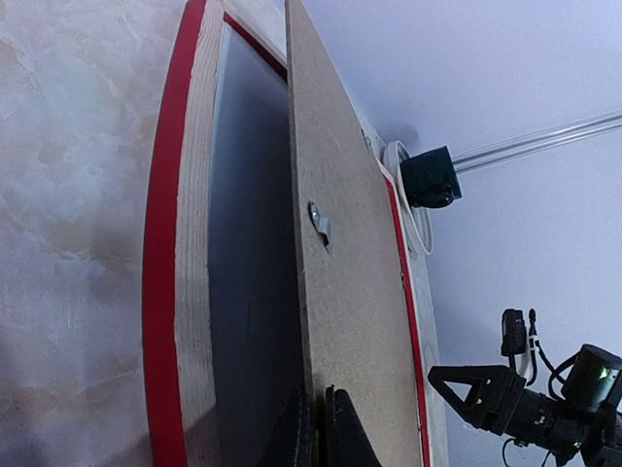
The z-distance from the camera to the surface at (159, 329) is 4.4 inches.
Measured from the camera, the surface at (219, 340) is 5.3 inches away.
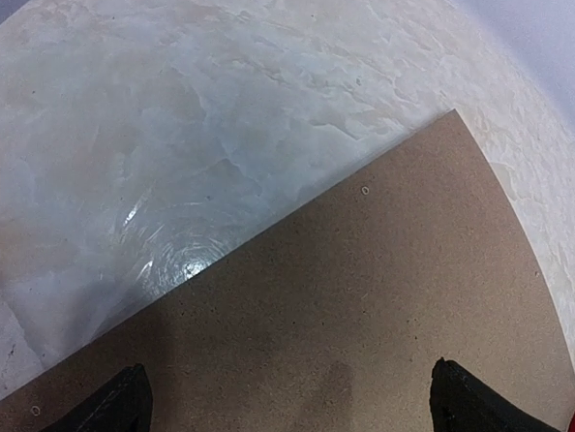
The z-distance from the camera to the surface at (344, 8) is 8.3 inches.
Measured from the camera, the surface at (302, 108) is 6.8 inches away.
